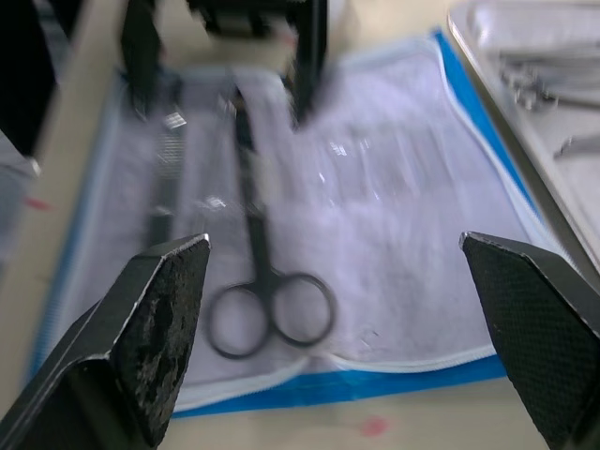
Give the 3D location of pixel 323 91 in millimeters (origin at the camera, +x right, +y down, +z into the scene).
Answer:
(13, -73, 204)

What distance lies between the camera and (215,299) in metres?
0.140

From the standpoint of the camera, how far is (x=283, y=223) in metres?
0.160

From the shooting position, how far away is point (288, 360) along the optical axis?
0.430 ft

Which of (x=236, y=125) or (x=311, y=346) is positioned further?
(x=236, y=125)

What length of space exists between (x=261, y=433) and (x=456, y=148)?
15.8cm

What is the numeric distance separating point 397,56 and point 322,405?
0.191 m

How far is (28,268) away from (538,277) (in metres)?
0.171

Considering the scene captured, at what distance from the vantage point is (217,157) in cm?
17.7

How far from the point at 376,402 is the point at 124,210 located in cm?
12.6

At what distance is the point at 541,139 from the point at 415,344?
6.17 inches

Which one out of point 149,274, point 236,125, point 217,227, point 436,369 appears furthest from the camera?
point 236,125

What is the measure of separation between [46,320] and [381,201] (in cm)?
14.3

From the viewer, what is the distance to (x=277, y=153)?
181 millimetres

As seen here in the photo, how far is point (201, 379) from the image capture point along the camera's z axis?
0.406ft

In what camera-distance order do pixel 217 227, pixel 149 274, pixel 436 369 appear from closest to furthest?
pixel 149 274
pixel 436 369
pixel 217 227

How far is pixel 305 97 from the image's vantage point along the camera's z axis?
185mm

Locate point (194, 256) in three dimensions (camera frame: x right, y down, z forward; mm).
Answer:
(-25, 8, 87)

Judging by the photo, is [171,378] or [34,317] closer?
[171,378]

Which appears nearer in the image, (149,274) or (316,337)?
(149,274)

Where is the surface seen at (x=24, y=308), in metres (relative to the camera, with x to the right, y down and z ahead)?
(-0.103, 0.032, 0.135)

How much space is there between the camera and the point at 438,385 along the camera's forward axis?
12.8 centimetres

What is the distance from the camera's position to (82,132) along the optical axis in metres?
0.188
